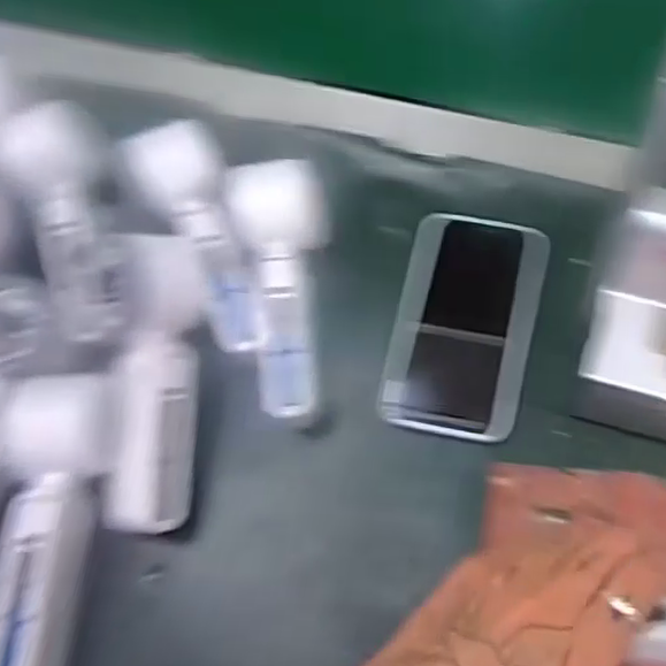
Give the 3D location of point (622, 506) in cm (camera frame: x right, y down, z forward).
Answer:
(15.6, 9.2, 37.8)

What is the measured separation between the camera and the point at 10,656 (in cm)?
41.7

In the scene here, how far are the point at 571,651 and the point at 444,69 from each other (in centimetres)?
130.6

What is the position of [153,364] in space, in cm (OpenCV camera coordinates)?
(-9.5, 1.6, 44.3)

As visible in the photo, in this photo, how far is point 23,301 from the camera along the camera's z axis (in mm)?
466

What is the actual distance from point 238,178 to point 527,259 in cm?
18.6

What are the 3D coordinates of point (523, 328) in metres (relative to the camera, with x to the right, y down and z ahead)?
(0.123, -0.004, 0.457)

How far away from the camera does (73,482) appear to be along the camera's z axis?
1.473ft

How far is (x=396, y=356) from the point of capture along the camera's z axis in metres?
0.466

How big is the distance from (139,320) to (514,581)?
25.1cm

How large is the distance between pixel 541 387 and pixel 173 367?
0.706 ft

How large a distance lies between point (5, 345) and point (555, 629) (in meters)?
0.342

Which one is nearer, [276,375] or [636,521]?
[636,521]

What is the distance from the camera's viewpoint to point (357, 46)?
4.370ft

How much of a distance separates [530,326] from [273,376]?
0.526 ft

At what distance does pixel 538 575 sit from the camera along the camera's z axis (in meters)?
0.312

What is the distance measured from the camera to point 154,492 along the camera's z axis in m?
0.437

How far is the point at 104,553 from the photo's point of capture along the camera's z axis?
0.454m

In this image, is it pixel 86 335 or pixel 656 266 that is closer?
pixel 656 266

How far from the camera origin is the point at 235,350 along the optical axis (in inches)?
17.87

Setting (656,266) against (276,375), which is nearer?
(656,266)
